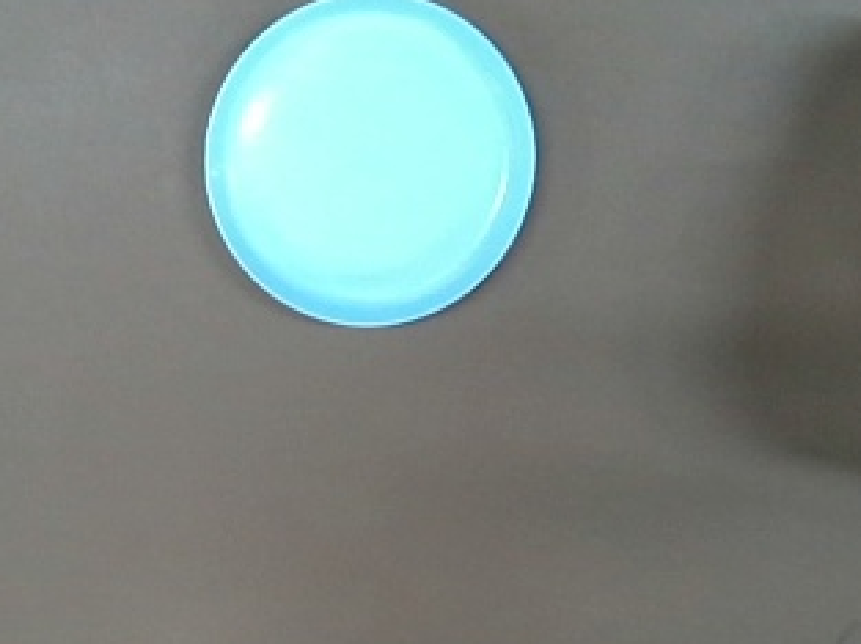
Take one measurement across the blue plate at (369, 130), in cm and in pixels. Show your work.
Actual span ~ 18.5 cm
Opposite edges: (207, 159), (535, 159)
Span in the image = 535 - 207 = 328 px
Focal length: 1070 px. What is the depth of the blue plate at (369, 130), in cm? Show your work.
Distance from the camera = focal length * actual span / span in the image = 1070 * 18.5 / 328 = 60.4 cm
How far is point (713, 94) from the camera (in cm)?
60.2
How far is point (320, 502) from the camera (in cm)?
65.7
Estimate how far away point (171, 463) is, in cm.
65.7
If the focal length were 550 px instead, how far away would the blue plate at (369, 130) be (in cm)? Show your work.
Distance from the camera = focal length * actual span / span in the image = 550 * 18.5 / 328 = 31.0 cm
